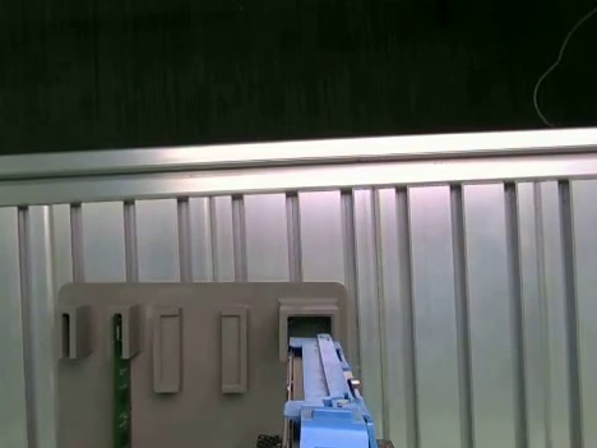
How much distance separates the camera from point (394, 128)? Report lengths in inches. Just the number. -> 46.9
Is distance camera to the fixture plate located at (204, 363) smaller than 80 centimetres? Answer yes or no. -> Yes
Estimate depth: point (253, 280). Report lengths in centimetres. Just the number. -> 36.5
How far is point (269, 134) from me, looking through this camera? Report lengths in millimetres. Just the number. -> 1185
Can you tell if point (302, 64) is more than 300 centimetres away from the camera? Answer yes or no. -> No
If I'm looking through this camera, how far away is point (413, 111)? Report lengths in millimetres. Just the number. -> 1192
